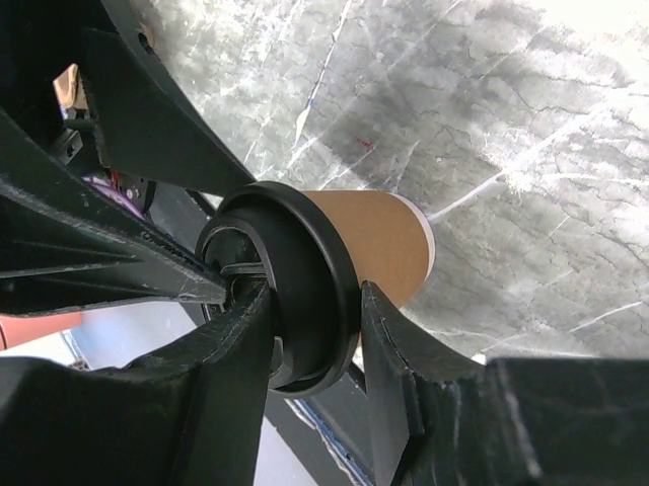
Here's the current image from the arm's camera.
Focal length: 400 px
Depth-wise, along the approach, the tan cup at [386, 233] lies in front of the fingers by 3 centimetres.
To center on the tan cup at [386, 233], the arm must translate right.
